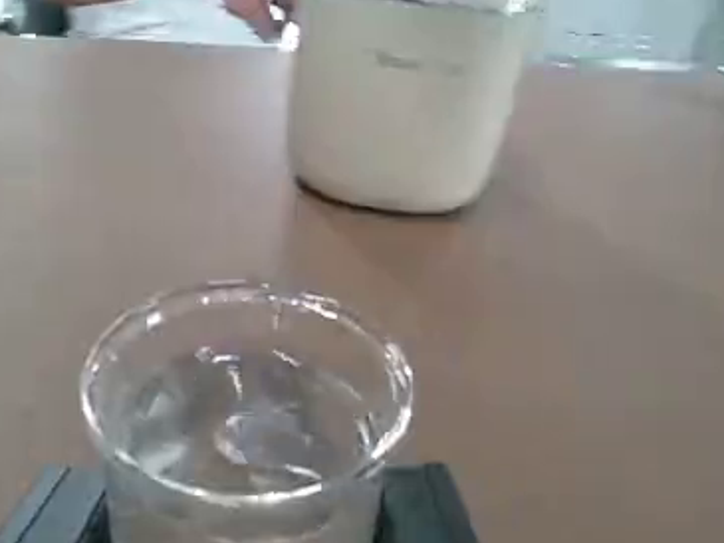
Depth of pixel <659, 28> from the viewer, in metres? No need to be exact. Format: JSON Answer: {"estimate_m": 2.68}
How far would I have to move to get from pixel <594, 52> to pixel <127, 88> in a straight line, in metres? No need to be exact. Format: JSON Answer: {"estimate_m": 2.41}
Find the distance between pixel <627, 76> and pixel <14, 367>. I need it in metres. No need to be exact. Format: JSON Answer: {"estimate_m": 0.69}
